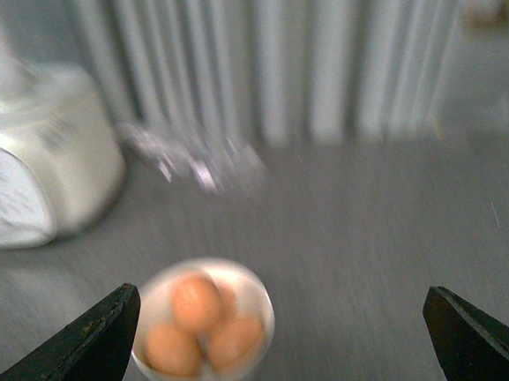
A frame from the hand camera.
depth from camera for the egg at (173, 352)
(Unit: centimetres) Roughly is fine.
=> roughly 27 centimetres
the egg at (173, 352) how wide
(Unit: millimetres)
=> roughly 44 millimetres
